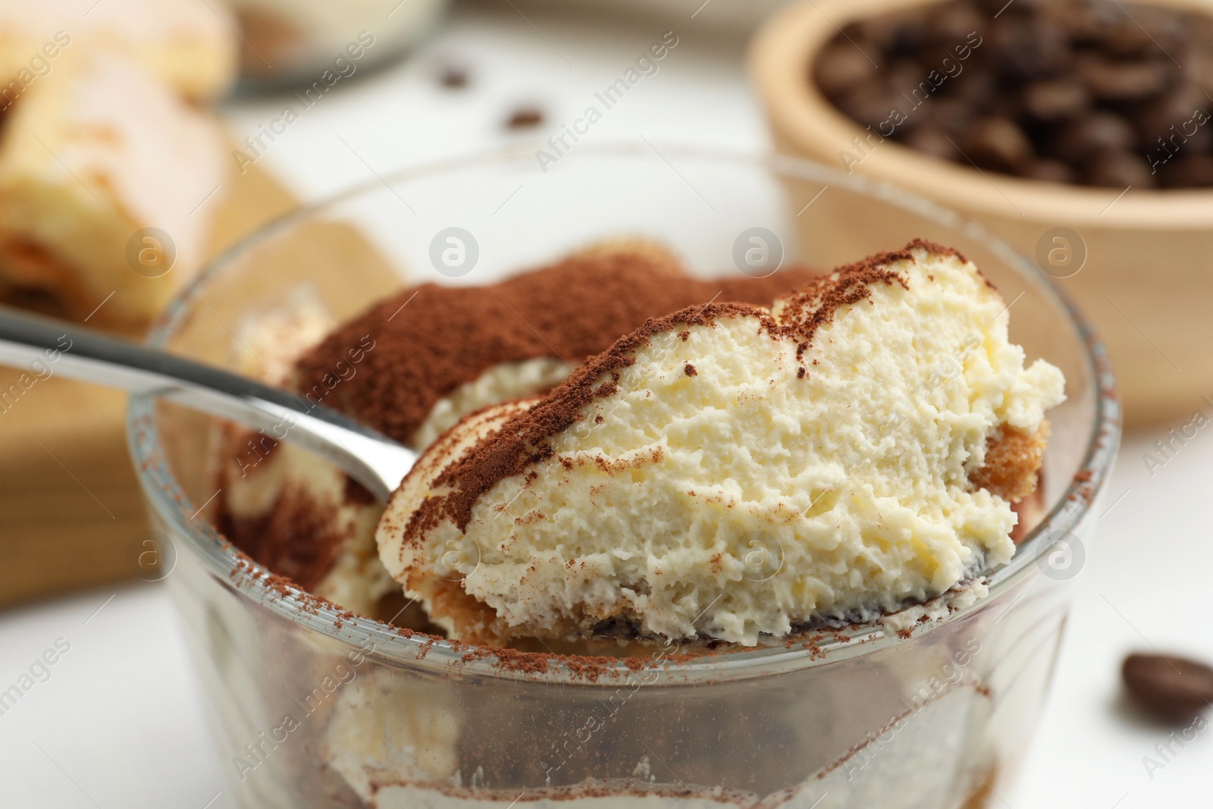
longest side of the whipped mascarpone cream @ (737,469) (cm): 6
